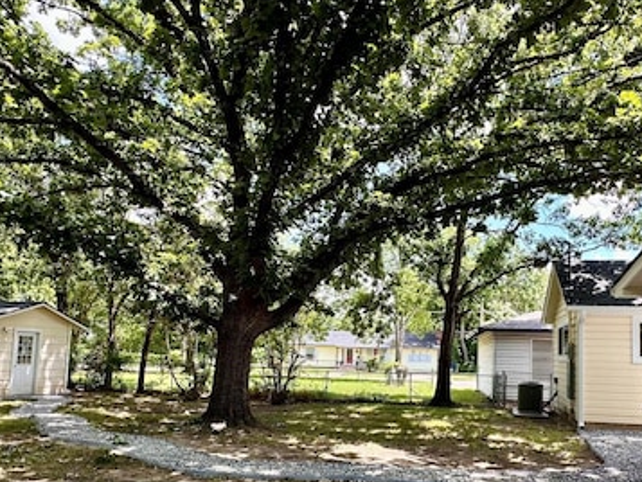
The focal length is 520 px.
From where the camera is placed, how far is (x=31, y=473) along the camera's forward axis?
678 cm

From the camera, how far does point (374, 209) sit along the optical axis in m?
9.58

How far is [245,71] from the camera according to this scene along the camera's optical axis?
7961mm

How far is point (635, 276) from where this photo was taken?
21.8ft

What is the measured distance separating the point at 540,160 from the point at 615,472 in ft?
17.2

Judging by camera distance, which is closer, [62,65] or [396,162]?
[62,65]

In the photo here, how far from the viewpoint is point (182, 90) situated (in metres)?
9.85

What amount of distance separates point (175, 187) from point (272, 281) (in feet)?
9.16

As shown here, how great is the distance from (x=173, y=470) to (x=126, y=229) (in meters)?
6.64

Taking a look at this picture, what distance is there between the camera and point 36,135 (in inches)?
432

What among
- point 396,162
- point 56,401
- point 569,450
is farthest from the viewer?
point 56,401

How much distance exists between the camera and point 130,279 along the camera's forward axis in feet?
40.7

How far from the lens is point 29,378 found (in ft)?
56.0

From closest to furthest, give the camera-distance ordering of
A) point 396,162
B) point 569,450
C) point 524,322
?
point 569,450, point 396,162, point 524,322

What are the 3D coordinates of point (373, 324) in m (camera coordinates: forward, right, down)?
(20.29, 2.11, 3.37)

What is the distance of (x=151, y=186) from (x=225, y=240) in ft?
6.56

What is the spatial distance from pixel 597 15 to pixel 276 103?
453cm

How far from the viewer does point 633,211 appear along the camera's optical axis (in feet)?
51.6

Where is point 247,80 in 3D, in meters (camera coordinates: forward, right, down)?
(8.23, -1.03, -2.30)

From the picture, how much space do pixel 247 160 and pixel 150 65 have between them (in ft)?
8.51

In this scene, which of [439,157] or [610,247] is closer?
[439,157]

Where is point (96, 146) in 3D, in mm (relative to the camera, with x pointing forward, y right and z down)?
(9514, -3719, -1500)

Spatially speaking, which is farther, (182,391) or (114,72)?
(182,391)
